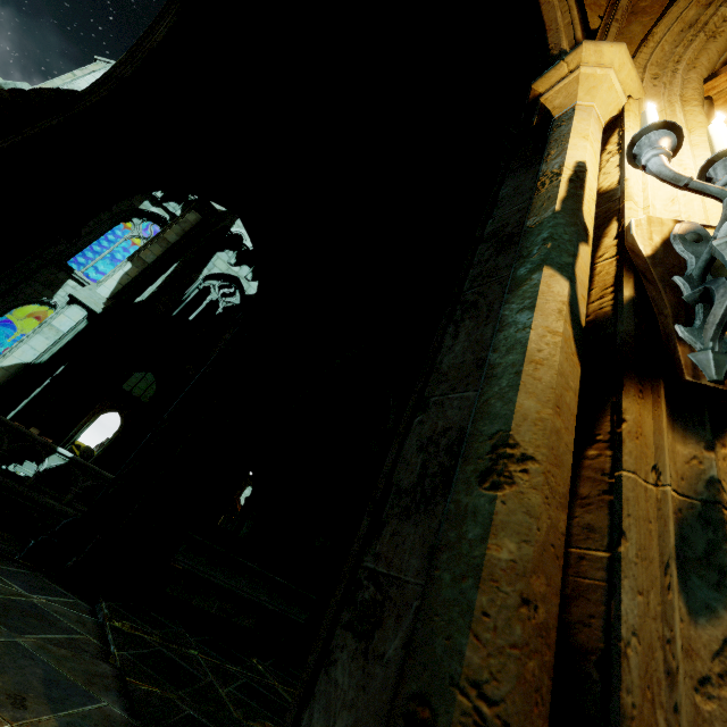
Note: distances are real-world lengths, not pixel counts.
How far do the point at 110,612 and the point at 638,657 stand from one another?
3.51 meters

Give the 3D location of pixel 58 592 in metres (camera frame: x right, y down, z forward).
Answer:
(-2.40, 1.80, 2.86)

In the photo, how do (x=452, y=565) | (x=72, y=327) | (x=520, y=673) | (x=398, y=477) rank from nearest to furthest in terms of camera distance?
(x=520, y=673) → (x=452, y=565) → (x=398, y=477) → (x=72, y=327)

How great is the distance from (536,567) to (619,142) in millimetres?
1834

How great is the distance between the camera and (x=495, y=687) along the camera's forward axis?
511 millimetres

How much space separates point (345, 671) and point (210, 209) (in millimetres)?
16920

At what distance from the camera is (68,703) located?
1412 millimetres

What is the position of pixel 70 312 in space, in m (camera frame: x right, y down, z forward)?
(-9.03, -1.56, 11.22)

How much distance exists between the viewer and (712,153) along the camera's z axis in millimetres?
1020

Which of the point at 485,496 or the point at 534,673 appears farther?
the point at 485,496

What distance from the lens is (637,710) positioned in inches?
19.7

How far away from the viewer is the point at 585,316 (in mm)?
1074

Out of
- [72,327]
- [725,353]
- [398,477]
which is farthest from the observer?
[72,327]

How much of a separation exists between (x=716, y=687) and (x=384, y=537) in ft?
2.24

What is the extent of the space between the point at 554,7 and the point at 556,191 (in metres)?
1.85

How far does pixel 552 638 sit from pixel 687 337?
70cm

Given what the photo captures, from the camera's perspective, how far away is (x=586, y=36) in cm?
212

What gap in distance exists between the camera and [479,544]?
63cm

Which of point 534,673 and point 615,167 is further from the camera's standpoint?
point 615,167

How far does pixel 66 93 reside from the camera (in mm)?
3947

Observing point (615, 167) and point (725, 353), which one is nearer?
point (725, 353)

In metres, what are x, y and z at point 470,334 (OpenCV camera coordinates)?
(0.42, -0.11, 1.42)

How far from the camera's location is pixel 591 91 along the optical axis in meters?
1.71
